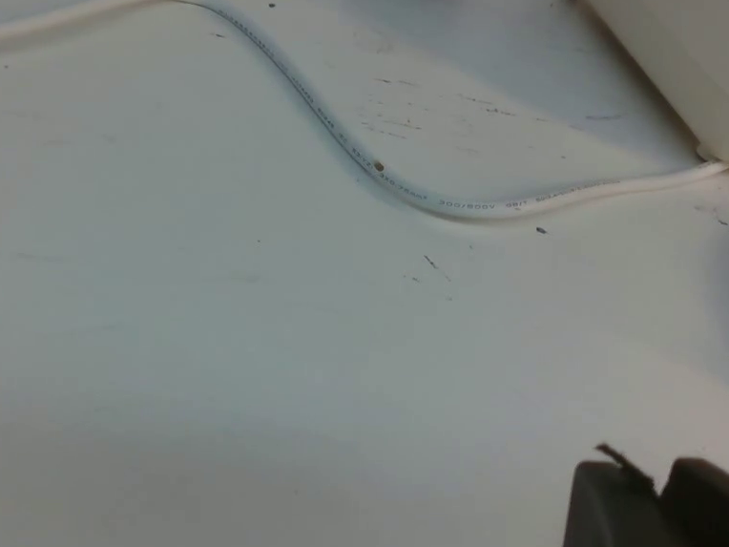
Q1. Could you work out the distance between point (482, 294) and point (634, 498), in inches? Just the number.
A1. 7.6

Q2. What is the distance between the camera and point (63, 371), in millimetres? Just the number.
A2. 218

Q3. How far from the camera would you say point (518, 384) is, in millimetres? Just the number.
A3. 270

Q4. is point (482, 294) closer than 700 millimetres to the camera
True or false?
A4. True.

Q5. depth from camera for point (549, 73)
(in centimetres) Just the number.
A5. 43.8

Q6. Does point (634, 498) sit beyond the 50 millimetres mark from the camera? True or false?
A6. True.

